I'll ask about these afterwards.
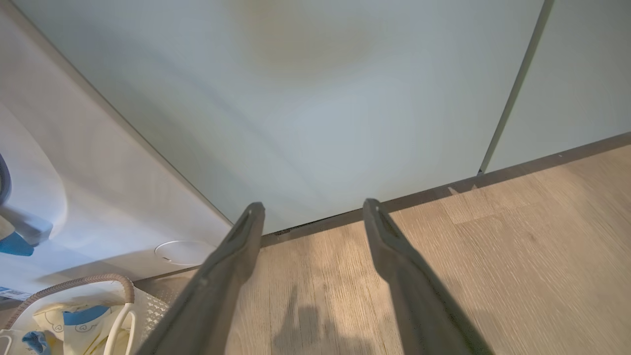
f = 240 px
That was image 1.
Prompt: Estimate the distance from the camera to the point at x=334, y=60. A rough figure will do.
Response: 219 mm.

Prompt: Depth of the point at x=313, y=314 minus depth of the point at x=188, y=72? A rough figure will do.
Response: 214 mm.

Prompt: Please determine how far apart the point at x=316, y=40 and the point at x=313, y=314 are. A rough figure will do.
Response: 416 mm.

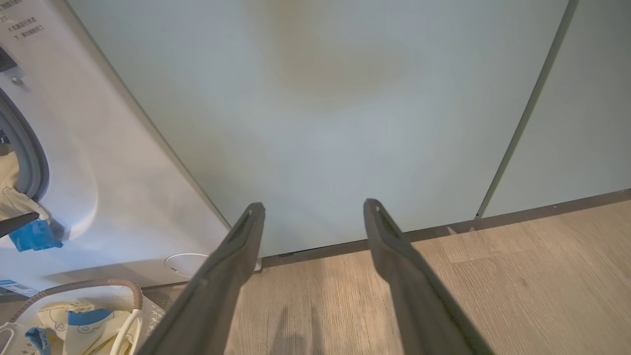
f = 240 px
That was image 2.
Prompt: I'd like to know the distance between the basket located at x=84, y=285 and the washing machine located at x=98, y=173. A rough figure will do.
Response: 288 mm.

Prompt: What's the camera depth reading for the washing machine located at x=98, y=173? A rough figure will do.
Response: 283 mm.

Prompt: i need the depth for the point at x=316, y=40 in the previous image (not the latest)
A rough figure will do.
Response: 202 mm.

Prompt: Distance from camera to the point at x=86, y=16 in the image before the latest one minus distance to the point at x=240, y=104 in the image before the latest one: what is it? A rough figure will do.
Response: -76 mm.

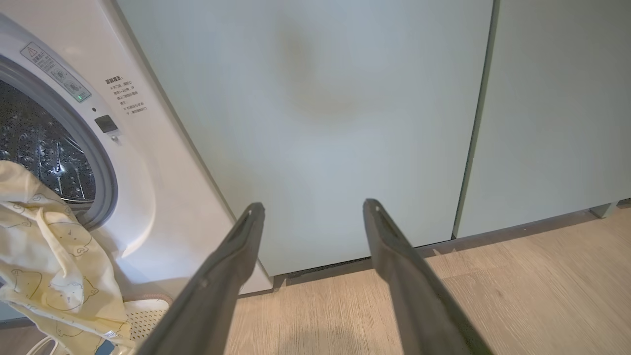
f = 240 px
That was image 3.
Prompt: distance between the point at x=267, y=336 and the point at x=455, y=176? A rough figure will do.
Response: 509 mm.

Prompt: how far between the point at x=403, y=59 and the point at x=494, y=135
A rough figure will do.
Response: 208 mm.

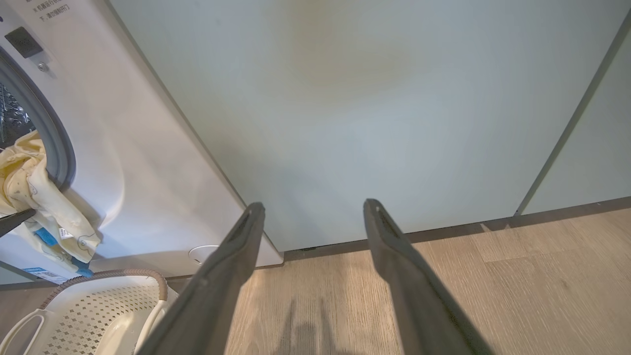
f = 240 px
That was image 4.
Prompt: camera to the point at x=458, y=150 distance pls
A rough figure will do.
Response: 290 mm.

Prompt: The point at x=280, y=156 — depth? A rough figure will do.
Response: 284 mm.

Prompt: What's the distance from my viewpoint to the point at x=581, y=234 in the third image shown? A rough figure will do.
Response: 561 mm.

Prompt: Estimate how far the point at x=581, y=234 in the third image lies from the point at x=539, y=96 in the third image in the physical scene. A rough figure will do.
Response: 472 mm.

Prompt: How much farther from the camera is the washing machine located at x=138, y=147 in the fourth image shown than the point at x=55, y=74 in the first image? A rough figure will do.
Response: 81 mm.

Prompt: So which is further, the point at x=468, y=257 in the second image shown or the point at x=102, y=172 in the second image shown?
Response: The point at x=468, y=257 in the second image shown.

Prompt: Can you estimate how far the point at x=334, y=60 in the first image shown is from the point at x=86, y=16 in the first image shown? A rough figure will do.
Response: 191 mm.

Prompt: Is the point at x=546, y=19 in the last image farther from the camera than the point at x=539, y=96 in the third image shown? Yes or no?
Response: No.

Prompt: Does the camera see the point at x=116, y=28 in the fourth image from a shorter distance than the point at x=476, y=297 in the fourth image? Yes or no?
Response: Yes.

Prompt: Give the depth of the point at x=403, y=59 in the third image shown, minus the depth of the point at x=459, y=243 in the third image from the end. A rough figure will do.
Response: -201 mm.

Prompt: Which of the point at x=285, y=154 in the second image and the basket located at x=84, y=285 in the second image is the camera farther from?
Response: The basket located at x=84, y=285 in the second image.

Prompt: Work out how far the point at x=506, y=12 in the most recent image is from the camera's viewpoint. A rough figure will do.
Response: 185 mm.

